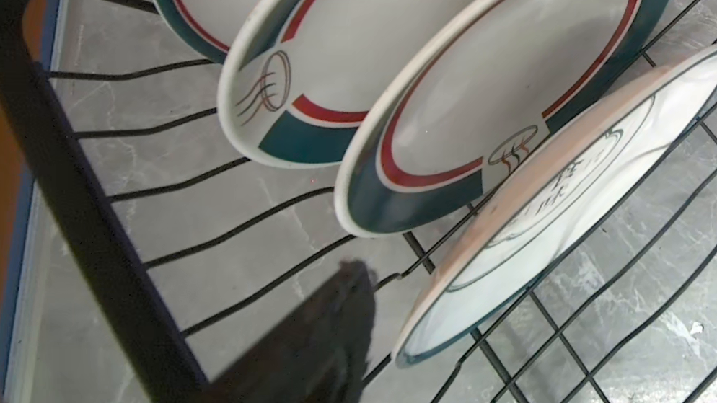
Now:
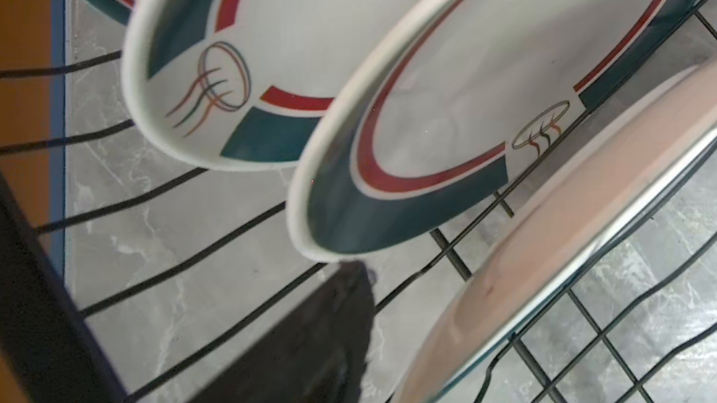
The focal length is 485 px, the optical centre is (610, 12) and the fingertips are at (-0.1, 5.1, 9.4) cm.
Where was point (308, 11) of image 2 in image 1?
[341, 34]
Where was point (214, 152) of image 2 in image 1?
[255, 144]
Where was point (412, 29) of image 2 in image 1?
[432, 51]
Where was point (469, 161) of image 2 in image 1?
[455, 169]
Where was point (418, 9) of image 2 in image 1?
[439, 35]
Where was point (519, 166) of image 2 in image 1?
[492, 180]
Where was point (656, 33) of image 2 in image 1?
[611, 71]
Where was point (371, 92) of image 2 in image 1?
[397, 100]
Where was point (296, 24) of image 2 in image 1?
[331, 44]
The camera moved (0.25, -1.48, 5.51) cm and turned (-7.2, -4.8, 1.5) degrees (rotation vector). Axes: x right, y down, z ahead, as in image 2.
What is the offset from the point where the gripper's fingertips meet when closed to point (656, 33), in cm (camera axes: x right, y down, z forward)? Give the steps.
Same point in image 1: (611, 71)
Lens distortion: small, but non-square pixels can throw off triangulation
Estimated depth ≈ 23.3 cm
Right of the camera = (x - centre x) × depth / focal length = (656 - 610) × 23.3 / 485 = 2.2 cm
Down from the camera = (y - centre y) × depth / focal length = (33 - 12) × 23.3 / 485 = 1.0 cm
Offset = (right, down, depth) - fingertips = (2.2, 1.0, 23.3) - (-0.1, 5.1, 9.4) = (2.3, -4.1, 13.9) cm
Would closing now pinch that exact spot? no
